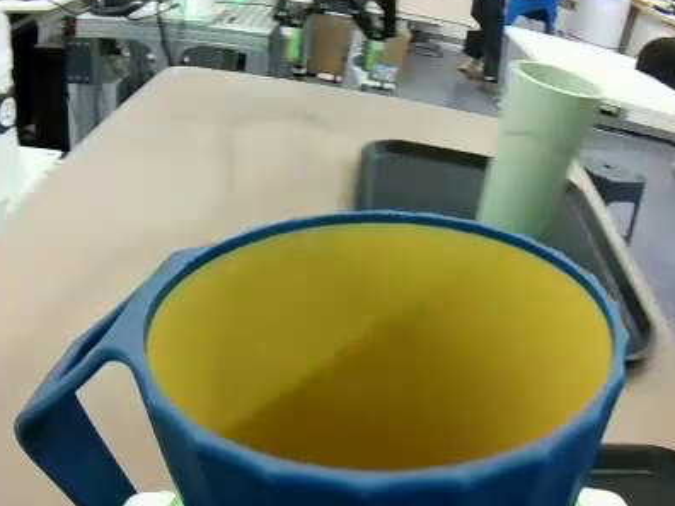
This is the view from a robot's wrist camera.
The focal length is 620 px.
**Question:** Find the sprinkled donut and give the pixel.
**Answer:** I don't see the sprinkled donut anywhere in the frame.

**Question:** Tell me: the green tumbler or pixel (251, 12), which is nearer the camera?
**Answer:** the green tumbler

